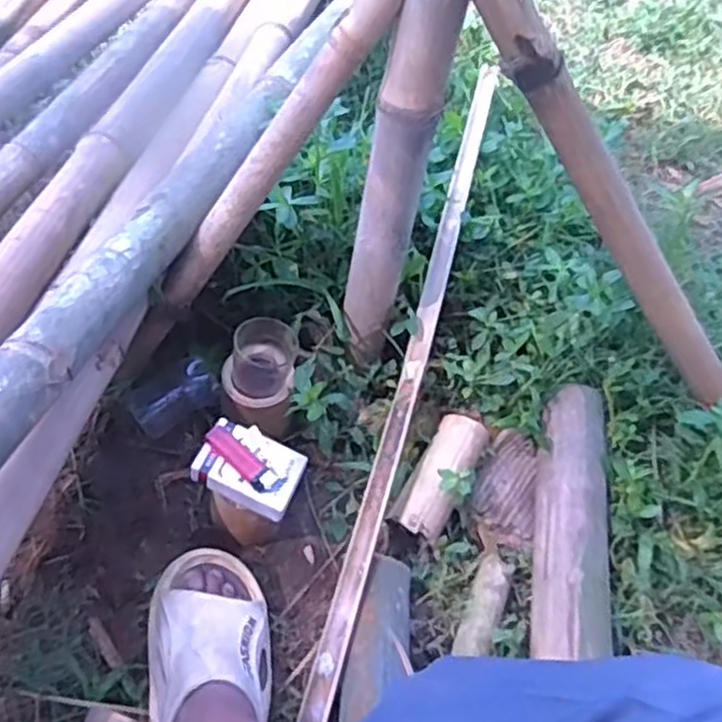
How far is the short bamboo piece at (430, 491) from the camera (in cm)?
80.3
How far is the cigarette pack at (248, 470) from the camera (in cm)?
72.4
